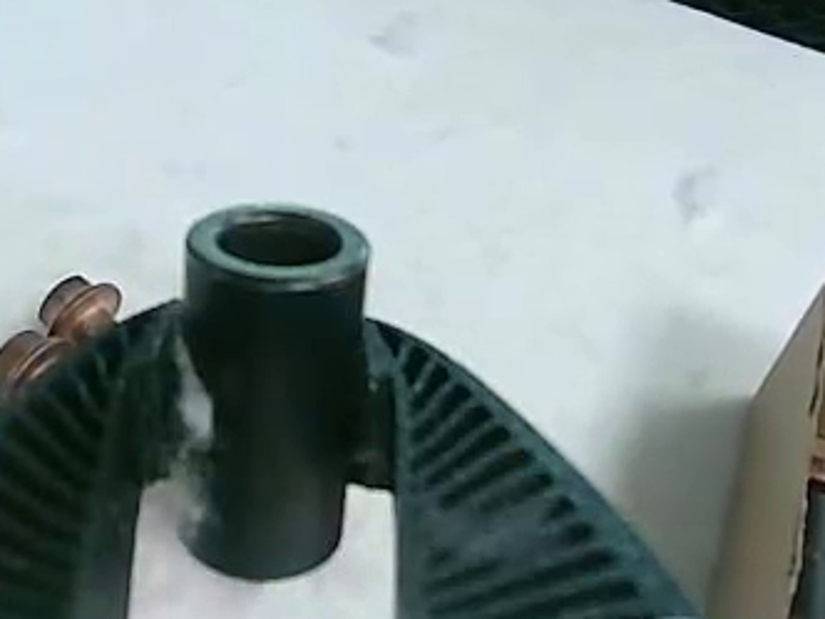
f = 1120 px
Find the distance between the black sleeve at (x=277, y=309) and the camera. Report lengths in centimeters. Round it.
12 cm.
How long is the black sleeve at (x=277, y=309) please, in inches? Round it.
It measures roughly 2 in.
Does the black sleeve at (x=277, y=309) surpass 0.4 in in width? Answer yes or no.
Yes.
